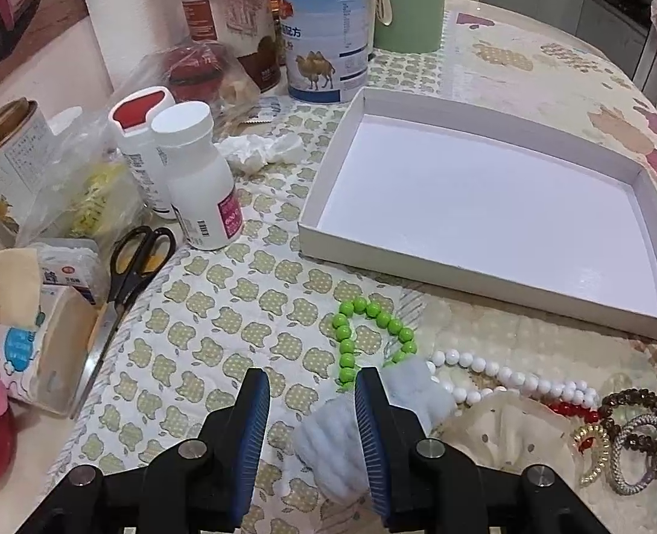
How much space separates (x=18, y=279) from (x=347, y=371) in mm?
228

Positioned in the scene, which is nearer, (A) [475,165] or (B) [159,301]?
(B) [159,301]

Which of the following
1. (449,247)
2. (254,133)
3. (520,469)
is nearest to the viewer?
(520,469)

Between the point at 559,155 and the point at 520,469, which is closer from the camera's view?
the point at 520,469

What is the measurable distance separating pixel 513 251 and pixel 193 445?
0.876 feet

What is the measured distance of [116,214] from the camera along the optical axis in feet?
0.90

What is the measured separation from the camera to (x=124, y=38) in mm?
300

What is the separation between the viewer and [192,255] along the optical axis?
27.4 cm

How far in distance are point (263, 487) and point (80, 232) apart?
0.24 meters

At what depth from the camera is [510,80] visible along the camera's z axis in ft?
1.47

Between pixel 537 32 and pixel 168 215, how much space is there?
869mm

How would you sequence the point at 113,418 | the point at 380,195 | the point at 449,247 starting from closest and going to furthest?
the point at 113,418 < the point at 449,247 < the point at 380,195

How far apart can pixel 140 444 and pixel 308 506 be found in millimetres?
112

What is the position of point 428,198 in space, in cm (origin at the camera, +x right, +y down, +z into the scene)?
(8.4, -5.8, 30.2)

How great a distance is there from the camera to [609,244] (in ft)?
0.88

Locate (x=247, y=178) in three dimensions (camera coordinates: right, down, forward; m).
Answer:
(-0.073, -0.081, 0.326)

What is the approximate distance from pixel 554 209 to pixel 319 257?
220mm

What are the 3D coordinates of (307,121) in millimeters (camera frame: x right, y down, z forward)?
(-21, -158, 380)

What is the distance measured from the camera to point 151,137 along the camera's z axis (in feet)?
0.77

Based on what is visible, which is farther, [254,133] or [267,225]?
[254,133]

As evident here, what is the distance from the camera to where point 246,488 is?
0.242 ft

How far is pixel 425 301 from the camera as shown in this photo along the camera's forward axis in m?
0.25

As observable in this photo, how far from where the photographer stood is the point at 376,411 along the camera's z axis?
9.6 centimetres
